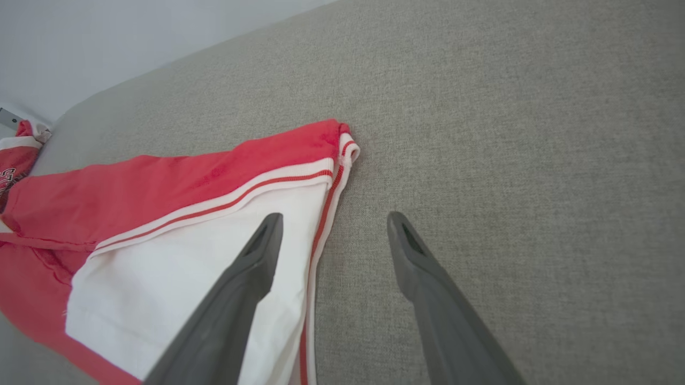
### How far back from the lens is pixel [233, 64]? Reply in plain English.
Approximately 27.6 centimetres.

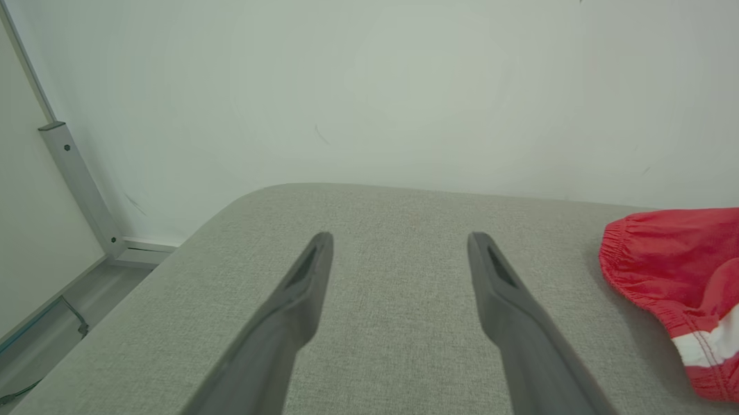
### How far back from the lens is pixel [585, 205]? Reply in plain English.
Approximately 40.8 centimetres.

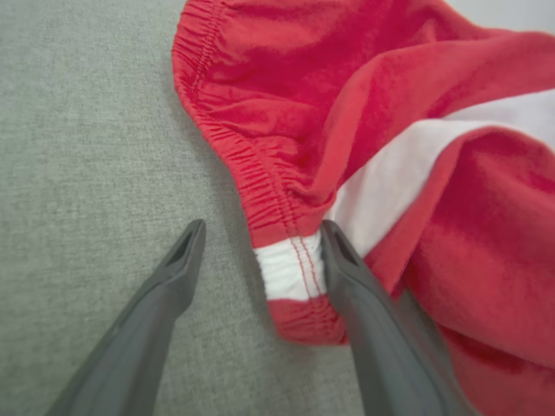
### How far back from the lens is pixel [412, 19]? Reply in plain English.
Approximately 12.5 centimetres.

